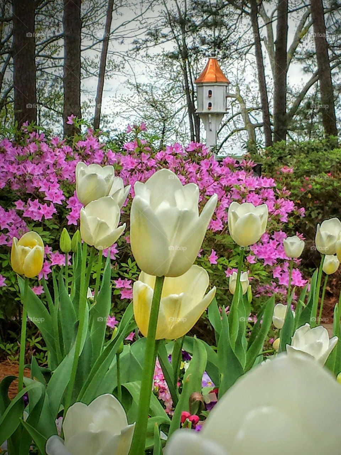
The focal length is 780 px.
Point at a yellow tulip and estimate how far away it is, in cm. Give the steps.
Location: (173, 302)
Edge pixels: (135, 318), (214, 288)
Size in pixels = sqrt((214 - 135)**2 + (318 - 288)**2) = 85 px
Physical size ~ 7.7 cm
Distance from the camera = focal length * physical size / size in pixels = 780 * 7.7 / 85 = 70.7 cm
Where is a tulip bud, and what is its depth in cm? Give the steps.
Location: (167, 224)
Edge pixels: (163, 275), (172, 172)
Size in pixels = sqrt((172 - 163)**2 + (275 - 172)**2) = 103 px
Physical size ~ 8.9 cm
Distance from the camera = focal length * physical size / size in pixels = 780 * 8.9 / 103 = 67.4 cm
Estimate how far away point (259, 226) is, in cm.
105.8
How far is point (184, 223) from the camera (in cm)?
67.5
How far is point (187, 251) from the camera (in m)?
0.68
